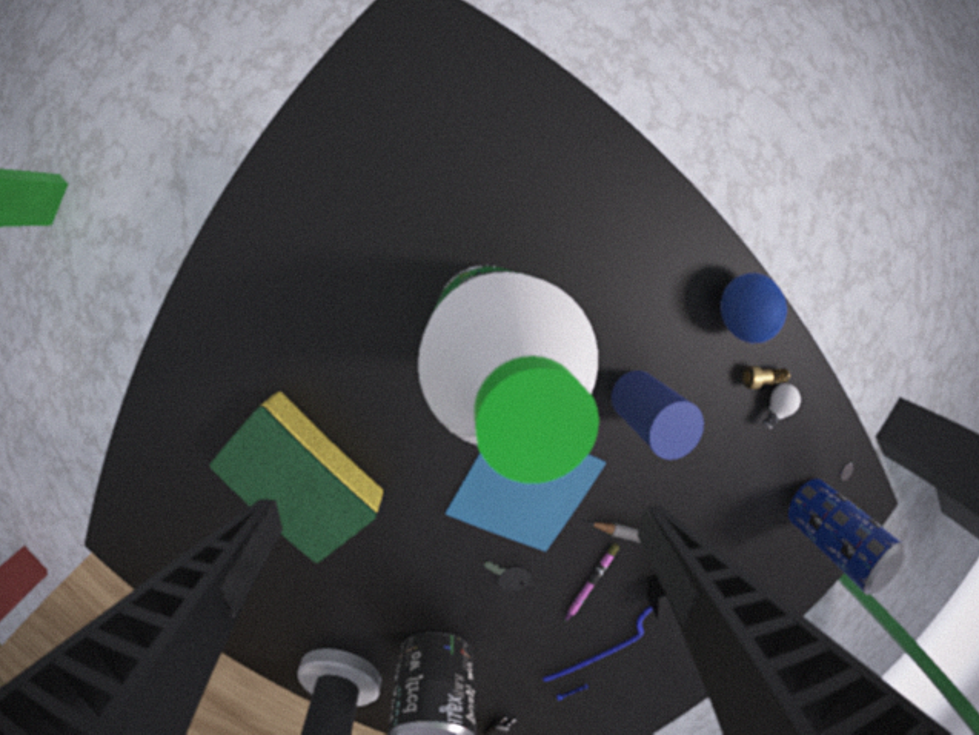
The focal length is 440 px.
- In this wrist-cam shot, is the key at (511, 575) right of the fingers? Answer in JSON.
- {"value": true}
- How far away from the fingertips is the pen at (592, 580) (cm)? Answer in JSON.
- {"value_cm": 29.0}
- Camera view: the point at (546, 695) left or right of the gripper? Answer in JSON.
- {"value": "right"}
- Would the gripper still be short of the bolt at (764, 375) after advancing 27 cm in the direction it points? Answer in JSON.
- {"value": false}
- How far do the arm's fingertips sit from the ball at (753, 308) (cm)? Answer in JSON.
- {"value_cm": 24.7}
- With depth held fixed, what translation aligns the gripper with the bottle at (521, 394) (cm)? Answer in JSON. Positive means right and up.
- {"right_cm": 1.4, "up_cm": 4.4}
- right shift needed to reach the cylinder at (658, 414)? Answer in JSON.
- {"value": true}
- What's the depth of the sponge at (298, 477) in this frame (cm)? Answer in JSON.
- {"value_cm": 28.1}
